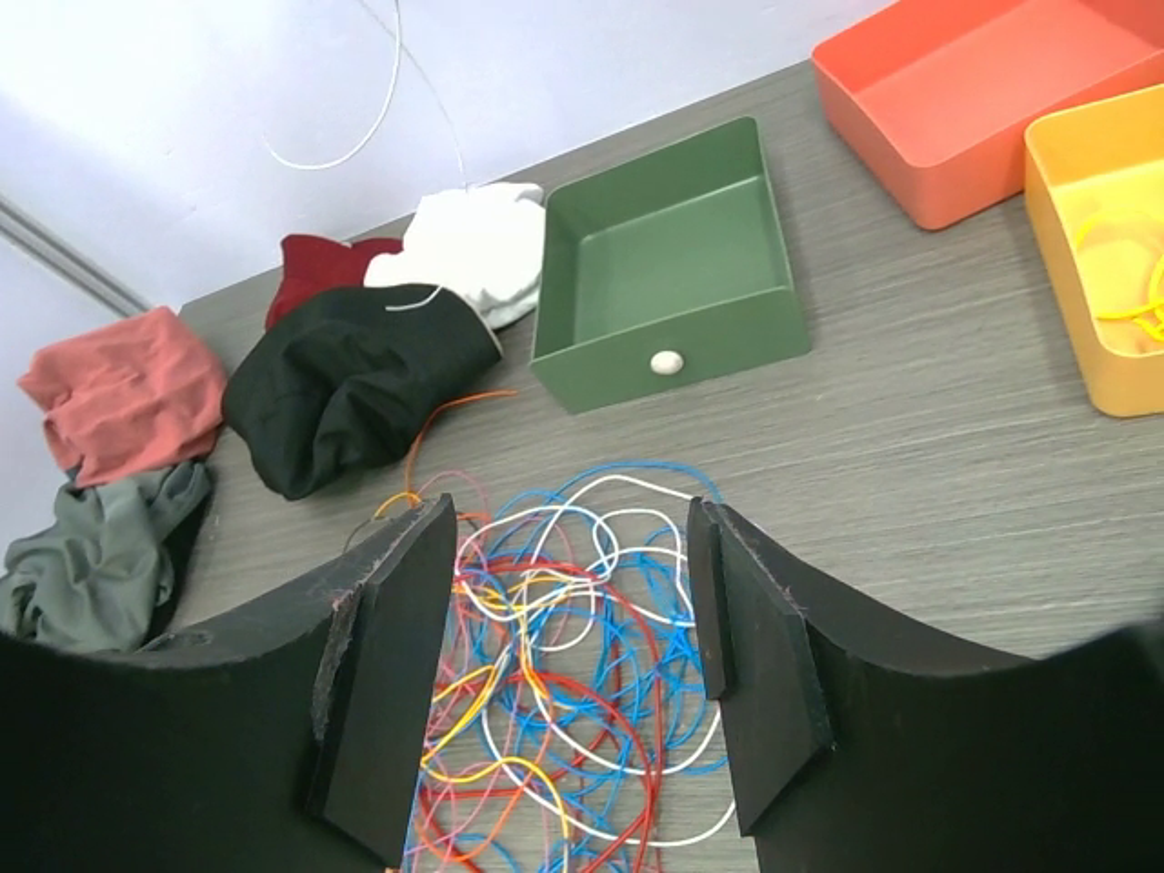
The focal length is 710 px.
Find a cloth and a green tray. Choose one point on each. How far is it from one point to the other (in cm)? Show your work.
Cloth: at (128, 391), depth ≈ 71.5 cm
Green tray: at (664, 244), depth ≈ 59.4 cm
Offset in the image plane ≈ 54.1 cm
Depth offset = 71.5 - 59.4 = 12.1 cm
Straight-line distance = √(offset in the image plane² + depth offset²) = √(54.1² + 12.1²) = 55.4 cm
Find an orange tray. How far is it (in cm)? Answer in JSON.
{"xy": [935, 86], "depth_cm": 54.9}
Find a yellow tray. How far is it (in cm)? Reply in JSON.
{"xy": [1097, 153], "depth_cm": 43.0}
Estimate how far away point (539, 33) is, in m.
0.636
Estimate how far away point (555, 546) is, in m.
0.486
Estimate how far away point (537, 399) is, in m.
0.569
